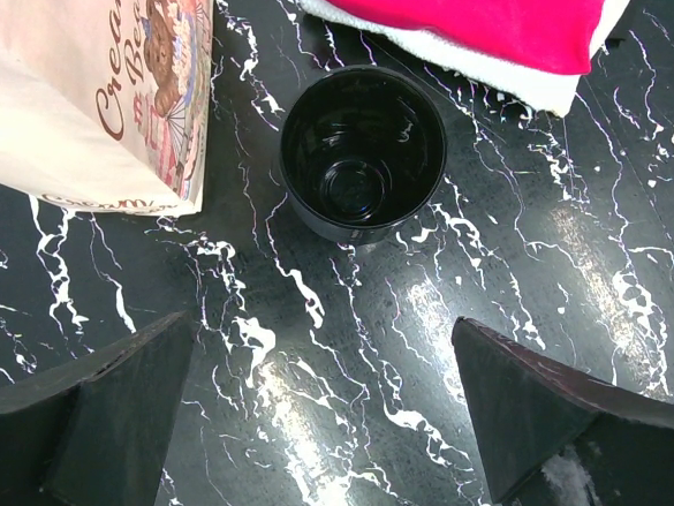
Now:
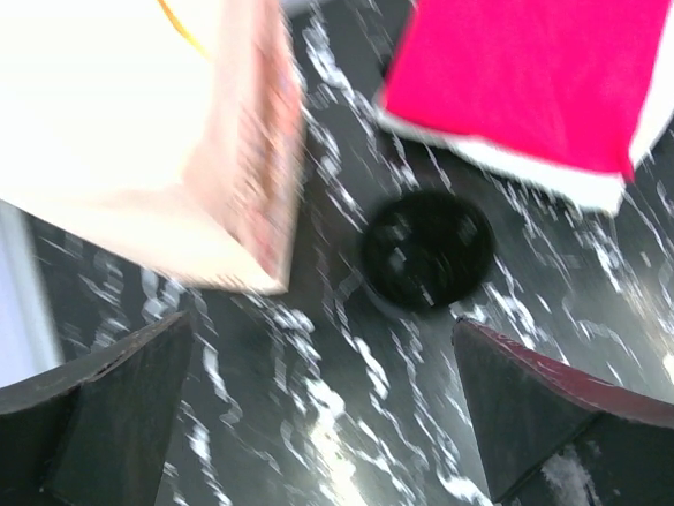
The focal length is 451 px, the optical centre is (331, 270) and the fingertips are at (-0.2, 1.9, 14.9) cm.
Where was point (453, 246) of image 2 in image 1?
[396, 153]
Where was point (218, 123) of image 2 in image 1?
out of view
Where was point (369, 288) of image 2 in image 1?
[300, 206]
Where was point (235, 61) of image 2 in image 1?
out of view
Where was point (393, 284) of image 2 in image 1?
[327, 200]
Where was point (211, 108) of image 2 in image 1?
out of view
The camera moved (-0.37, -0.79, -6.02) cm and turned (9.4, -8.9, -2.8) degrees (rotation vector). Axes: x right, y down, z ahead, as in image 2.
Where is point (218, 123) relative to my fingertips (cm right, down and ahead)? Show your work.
Match in image 1: out of view, so can't triangulate
Estimated depth ≈ 22.4 cm
Right of the camera = (x − centre x) × depth ÷ focal length = (218 − 331) × 22.4 ÷ 451 = -5.6 cm
Down from the camera = (y − centre y) × depth ÷ focal length = (123 − 270) × 22.4 ÷ 451 = -7.3 cm
From the fingertips = (right, down, depth) − fingertips = (-5.6, -7.3, 22.4) − (-0.2, 1.9, 14.9) = (-5.4, -9.2, 7.5) cm
Would the fingertips close on that exact spot? no
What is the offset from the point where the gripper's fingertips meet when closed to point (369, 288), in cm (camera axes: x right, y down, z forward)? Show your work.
Match in image 1: (300, 206)
Lens distortion: small
With the camera's turn undone = (300, 206) rotated by (-9.4, 8.9, 2.8) degrees = (372, 281)
Disparity in y = 281 − 288 = -7 px, too small to triangulate
Estimated depth ≈ 29.2 cm
Right of the camera = (x − centre x) × depth ÷ focal length = (369 − 331) × 29.2 ÷ 451 = 2.5 cm
Down from the camera = (y − centre y) × depth ÷ focal length = (288 − 270) × 29.2 ÷ 451 = 1.2 cm
From the fingertips = (right, down, depth) − fingertips = (2.5, 1.2, 29.2) − (-0.2, 1.9, 14.9) = (2.7, -0.7, 14.3) cm
Would the fingertips close on that exact spot? no
